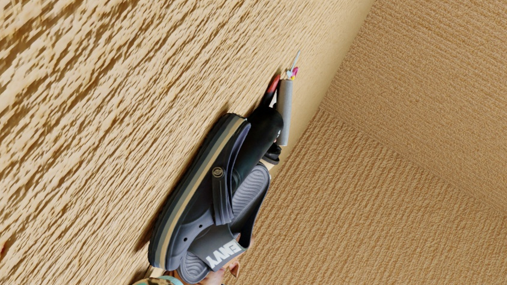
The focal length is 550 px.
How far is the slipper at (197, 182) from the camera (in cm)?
80.9
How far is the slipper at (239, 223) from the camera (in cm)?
102.8
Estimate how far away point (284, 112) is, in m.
1.10
